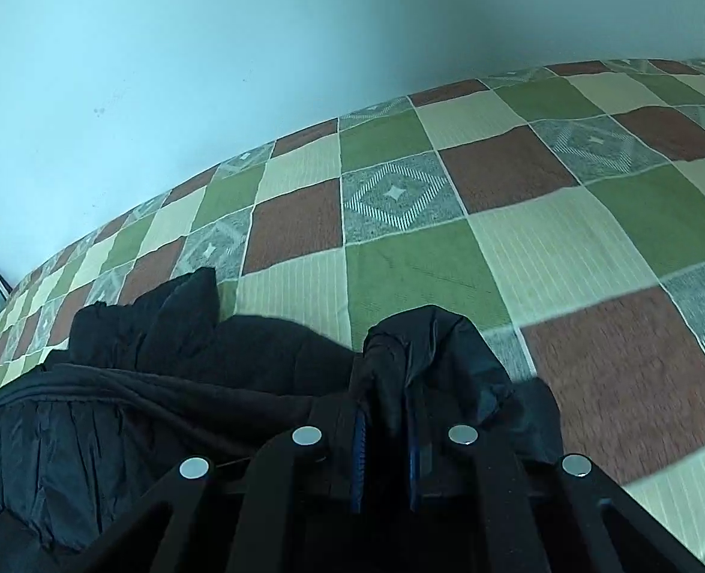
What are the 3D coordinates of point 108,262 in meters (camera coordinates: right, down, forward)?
(-0.389, -0.033, 0.488)

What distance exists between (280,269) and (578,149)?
29.1 cm

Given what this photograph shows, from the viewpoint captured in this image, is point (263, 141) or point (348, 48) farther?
point (263, 141)

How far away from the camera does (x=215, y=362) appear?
0.231 m

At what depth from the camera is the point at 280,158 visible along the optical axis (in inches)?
18.14

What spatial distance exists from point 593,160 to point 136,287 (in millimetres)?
508

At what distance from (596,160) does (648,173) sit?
50 mm

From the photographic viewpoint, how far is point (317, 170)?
401 millimetres

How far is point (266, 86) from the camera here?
0.497m

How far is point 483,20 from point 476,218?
0.375 metres

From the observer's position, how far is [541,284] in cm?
20.8

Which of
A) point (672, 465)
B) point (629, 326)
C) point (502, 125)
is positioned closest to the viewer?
point (672, 465)

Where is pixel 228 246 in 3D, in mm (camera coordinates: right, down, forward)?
(-129, -40, 366)

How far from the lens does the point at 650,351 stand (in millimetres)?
149

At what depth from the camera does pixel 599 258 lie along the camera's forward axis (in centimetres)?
19.9

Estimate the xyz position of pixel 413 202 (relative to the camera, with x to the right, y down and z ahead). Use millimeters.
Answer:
(52, -72, 306)

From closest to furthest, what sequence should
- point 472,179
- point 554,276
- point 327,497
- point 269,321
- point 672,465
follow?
point 327,497 → point 672,465 → point 554,276 → point 269,321 → point 472,179

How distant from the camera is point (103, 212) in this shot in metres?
0.661

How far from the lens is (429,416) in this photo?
85mm

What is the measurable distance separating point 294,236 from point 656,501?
334mm

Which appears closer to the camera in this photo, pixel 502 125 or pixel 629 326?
pixel 629 326

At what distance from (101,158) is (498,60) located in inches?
29.15

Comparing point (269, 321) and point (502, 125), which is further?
point (502, 125)
